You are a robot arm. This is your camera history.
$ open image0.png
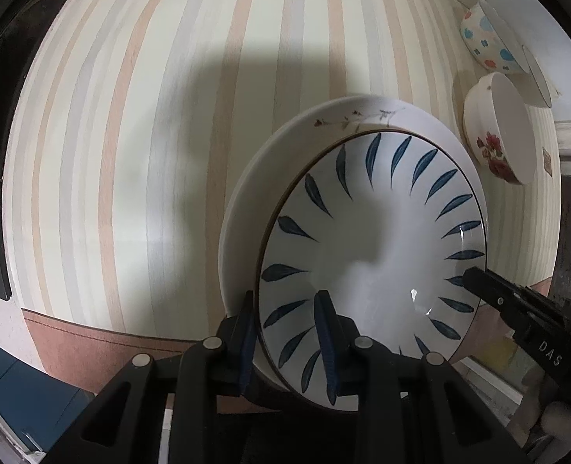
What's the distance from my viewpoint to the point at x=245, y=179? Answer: Estimated at 10.0 centimeters.
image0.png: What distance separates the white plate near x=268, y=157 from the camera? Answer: It's roughly 10.1 centimeters from the lens.
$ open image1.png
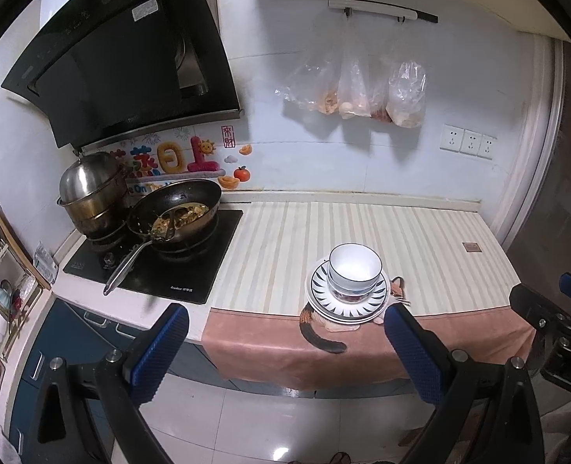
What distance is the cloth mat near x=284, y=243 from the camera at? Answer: Looks like 70.6 centimeters.
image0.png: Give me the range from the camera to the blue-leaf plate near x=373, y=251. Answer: Approximately 14.6 centimeters.
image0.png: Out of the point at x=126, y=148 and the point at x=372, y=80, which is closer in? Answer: Going with the point at x=126, y=148.
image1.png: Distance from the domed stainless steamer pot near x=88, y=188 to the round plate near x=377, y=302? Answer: Approximately 92.6 centimeters.
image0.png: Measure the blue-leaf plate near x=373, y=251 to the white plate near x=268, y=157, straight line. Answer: I'd say 9.0 centimeters.
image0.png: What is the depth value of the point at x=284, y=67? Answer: Its depth is about 13.3 centimeters.
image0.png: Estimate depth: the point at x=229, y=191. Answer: Estimated at 13.9 centimeters.
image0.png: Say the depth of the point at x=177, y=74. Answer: Estimated at 12.0 centimeters.
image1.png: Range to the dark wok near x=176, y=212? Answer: Depth: 72.8 centimeters.
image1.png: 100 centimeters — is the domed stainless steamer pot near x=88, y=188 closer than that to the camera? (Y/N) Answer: Y
